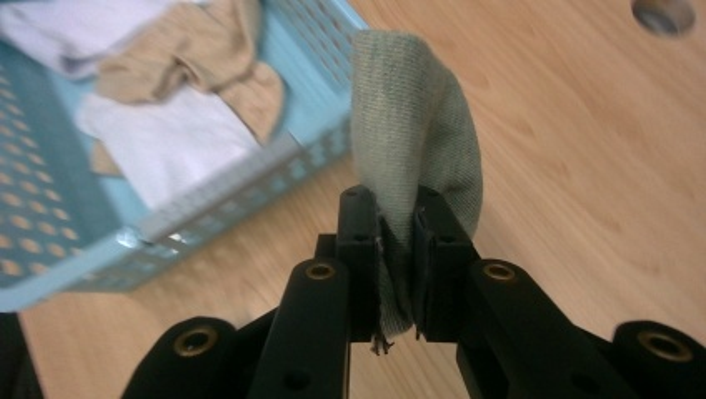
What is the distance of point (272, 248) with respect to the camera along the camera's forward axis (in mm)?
235

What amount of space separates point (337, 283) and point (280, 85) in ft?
0.71

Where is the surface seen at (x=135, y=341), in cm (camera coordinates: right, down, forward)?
(-13.1, 8.6, 21.7)

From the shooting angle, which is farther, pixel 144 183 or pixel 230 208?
pixel 144 183

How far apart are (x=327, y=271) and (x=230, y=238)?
7.06 inches

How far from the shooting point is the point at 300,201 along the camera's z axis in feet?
0.80

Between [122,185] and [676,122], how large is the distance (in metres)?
0.40

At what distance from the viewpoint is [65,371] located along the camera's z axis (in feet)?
0.69

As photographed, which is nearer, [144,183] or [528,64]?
[144,183]

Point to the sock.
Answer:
(417,132)

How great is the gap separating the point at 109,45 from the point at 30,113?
0.241 feet

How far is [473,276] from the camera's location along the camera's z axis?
0.228ft

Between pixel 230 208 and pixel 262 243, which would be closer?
pixel 230 208

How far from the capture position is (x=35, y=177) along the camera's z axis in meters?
0.22

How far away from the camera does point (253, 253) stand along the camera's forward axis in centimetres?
23.4

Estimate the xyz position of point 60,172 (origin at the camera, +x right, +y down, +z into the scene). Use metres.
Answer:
(-0.198, -0.018, 0.244)

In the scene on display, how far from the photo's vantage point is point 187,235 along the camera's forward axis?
0.20 metres

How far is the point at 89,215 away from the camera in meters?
0.24
